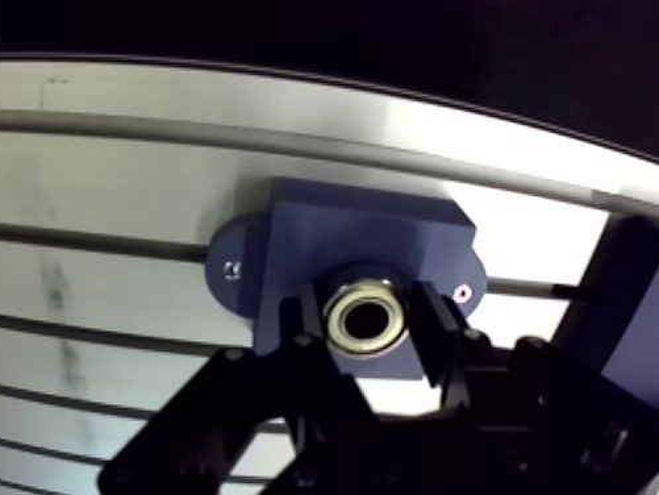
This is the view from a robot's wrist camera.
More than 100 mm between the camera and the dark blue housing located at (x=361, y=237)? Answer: Yes.
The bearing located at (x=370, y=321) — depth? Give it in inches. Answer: 7.1 in.
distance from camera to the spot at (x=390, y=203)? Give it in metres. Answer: 0.185 m.
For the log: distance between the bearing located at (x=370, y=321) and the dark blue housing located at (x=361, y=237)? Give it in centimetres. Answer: 3.1 cm.
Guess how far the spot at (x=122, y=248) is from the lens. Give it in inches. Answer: 7.8 in.
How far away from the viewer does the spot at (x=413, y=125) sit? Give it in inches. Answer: 7.3 in.
